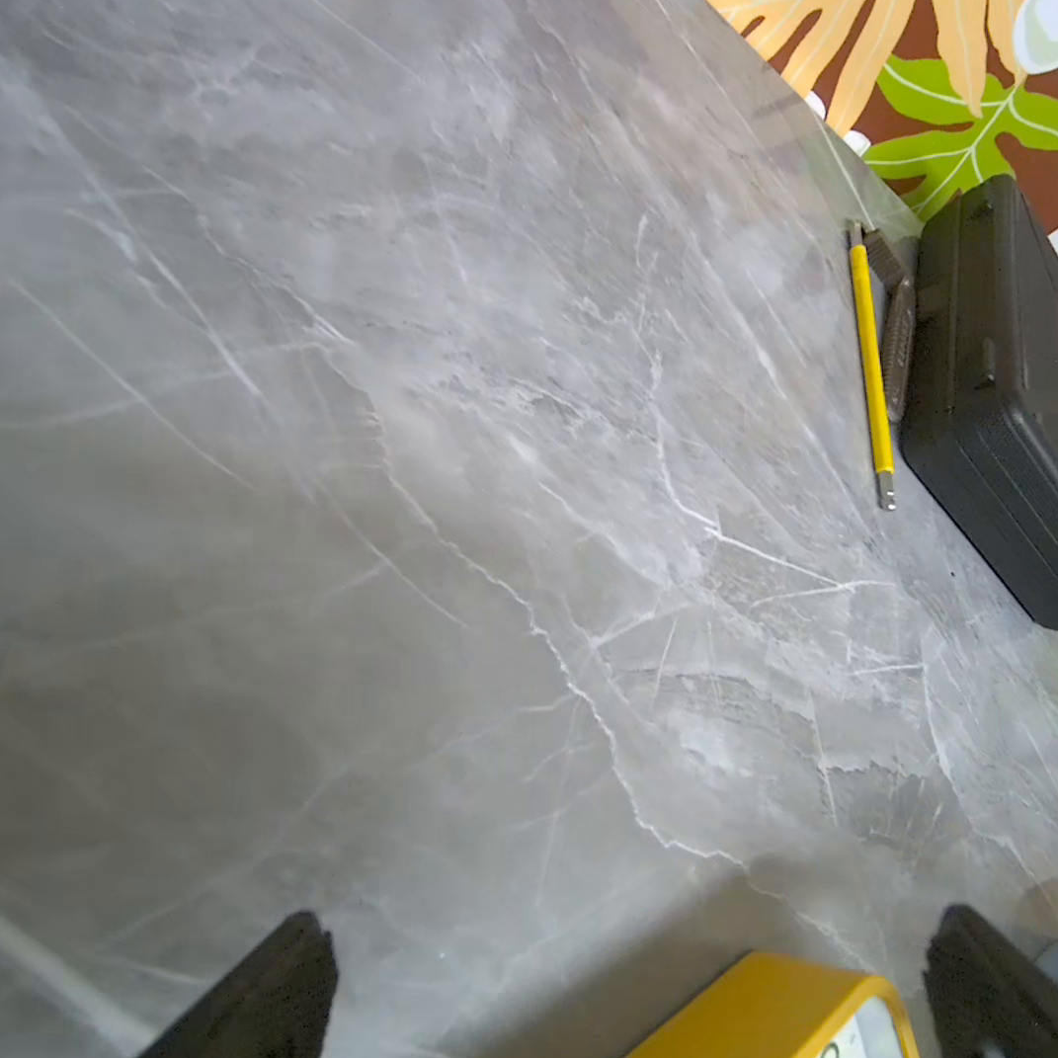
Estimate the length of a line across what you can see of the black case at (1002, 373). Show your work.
True size: about 27.2 cm
Opposite edges: (973, 191), (1044, 626)
Size in pixels = sqrt((1044 - 973)^2 + (626 - 191)^2) = 441 px
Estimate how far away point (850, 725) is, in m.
0.278
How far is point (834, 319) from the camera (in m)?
0.363
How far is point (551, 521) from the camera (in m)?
0.203
